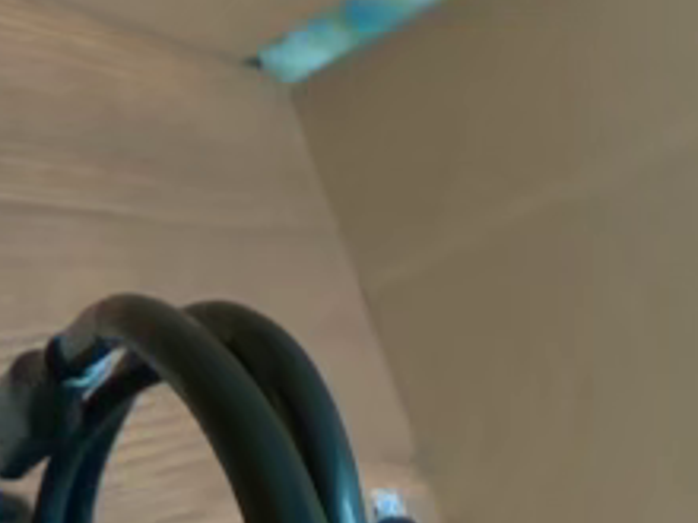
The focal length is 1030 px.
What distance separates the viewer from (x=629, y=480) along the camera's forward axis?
0.824 m

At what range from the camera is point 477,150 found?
898 millimetres

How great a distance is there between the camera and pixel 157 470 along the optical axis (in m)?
0.630

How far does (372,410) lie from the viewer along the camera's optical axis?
873 mm

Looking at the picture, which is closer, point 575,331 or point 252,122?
point 575,331

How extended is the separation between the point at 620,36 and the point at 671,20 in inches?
1.67

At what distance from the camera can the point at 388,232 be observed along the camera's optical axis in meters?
0.938

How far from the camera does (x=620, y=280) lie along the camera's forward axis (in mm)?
831

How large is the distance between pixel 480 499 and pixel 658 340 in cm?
20.4

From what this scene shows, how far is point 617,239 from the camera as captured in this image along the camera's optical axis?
83.3cm

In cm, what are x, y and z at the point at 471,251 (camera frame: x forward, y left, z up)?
(89.9, -10.6, 0.9)

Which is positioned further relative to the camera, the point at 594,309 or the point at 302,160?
the point at 302,160

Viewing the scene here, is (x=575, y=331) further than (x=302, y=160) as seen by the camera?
No

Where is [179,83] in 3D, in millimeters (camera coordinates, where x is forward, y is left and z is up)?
(828, 137, 144)

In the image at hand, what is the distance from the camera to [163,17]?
0.808 m

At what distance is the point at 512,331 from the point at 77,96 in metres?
0.405

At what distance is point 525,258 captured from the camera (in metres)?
0.873

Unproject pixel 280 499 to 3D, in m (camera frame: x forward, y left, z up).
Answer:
(0.083, 0.005, -0.019)

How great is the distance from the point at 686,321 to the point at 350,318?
281mm

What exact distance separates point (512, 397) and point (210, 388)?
803mm

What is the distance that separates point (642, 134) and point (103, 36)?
1.410 feet
